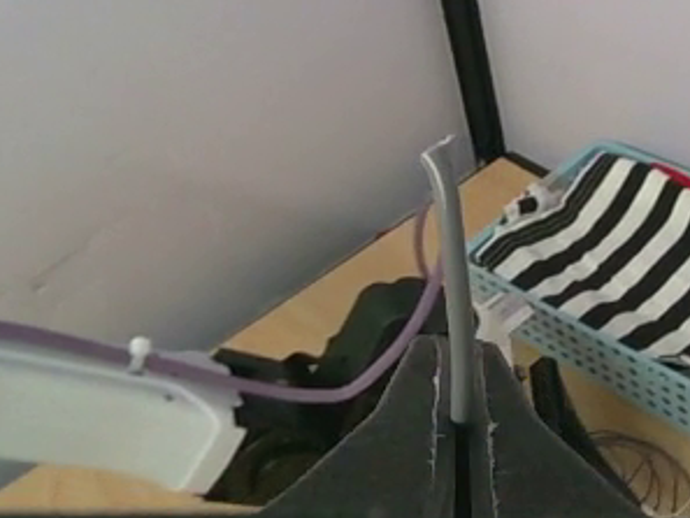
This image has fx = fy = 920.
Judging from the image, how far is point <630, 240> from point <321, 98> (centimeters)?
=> 34.9
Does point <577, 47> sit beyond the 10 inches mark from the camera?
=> yes
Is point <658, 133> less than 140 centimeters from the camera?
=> yes
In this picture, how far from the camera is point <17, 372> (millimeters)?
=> 429
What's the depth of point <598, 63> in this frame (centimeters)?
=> 84.3
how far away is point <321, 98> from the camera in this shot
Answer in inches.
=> 37.1
